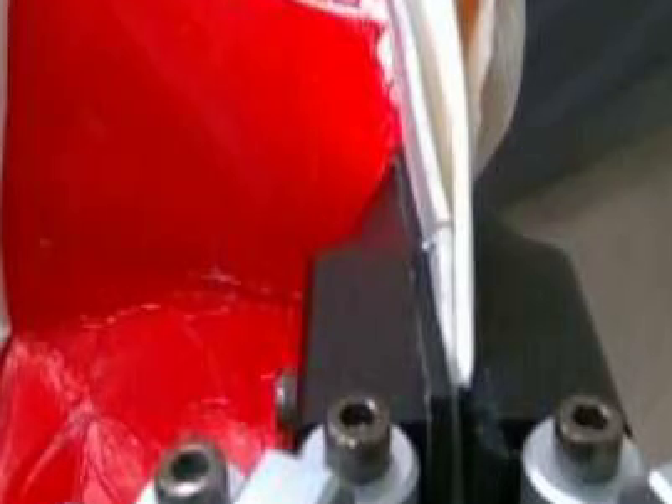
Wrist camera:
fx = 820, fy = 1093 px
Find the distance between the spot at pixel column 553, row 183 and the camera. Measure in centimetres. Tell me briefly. Maybe 95.7 centimetres.
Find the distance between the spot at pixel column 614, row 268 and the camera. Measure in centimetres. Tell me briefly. Maybe 87.0 centimetres.
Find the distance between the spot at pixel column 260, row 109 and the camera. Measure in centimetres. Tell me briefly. Maybe 14.5 centimetres.
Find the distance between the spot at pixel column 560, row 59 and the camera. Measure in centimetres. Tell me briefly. Maybe 82.3 centimetres.
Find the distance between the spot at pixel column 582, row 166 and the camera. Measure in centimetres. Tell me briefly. Maybe 96.3 centimetres.
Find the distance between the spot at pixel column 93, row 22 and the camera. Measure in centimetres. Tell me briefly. Maybe 14.1 centimetres.
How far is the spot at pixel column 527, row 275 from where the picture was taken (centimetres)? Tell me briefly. I'd say 12.1 centimetres.
